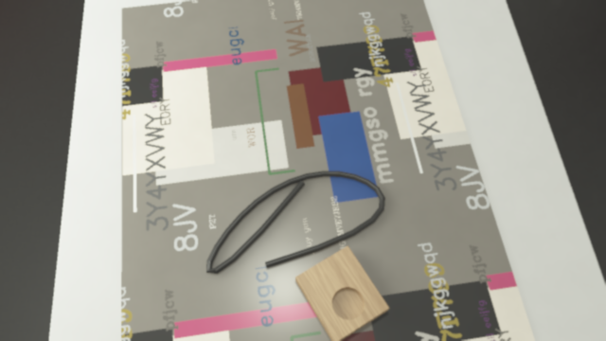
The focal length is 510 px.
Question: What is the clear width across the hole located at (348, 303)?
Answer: 3.1 cm

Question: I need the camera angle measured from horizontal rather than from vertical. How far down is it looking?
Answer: 65°

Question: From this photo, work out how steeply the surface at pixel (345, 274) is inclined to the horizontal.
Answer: 0°

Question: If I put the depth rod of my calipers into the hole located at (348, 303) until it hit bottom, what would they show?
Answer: 0.8 cm

